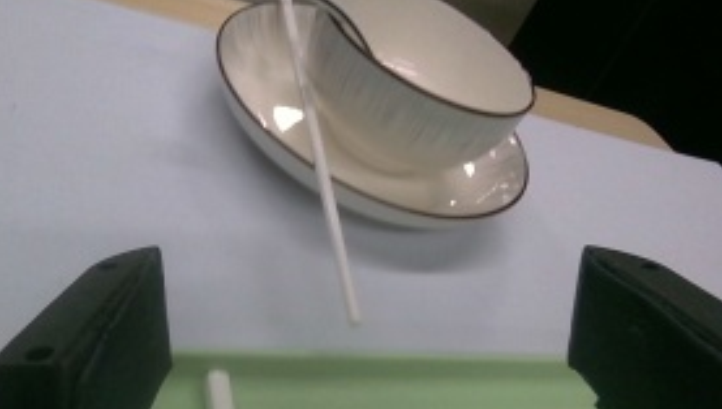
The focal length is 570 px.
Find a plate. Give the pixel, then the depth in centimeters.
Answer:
(441, 194), 29.6 centimeters

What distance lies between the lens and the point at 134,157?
24.0 cm

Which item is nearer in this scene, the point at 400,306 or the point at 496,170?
the point at 400,306

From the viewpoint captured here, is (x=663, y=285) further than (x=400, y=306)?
No

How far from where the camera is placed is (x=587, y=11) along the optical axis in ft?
4.472

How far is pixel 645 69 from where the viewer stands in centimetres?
140.8

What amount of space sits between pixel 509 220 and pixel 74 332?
30.1cm

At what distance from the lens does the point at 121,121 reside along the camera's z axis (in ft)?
0.831

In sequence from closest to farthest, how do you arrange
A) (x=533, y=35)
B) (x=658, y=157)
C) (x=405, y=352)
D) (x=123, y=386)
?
(x=123, y=386)
(x=405, y=352)
(x=658, y=157)
(x=533, y=35)

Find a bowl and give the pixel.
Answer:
(413, 76)

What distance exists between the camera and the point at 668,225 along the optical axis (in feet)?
1.425

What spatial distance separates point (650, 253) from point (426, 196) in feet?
0.613

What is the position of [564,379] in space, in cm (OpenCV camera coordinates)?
(8.9, 7.7, 25.0)

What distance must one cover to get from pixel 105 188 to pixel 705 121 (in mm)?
1436

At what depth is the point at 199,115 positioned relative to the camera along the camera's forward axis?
28.2 centimetres

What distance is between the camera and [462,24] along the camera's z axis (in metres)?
0.327

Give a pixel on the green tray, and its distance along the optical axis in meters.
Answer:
[493,373], 0.231 meters

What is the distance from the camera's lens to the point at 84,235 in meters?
0.200

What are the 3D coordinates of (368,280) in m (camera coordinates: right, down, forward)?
(0.003, 0.034, 0.251)
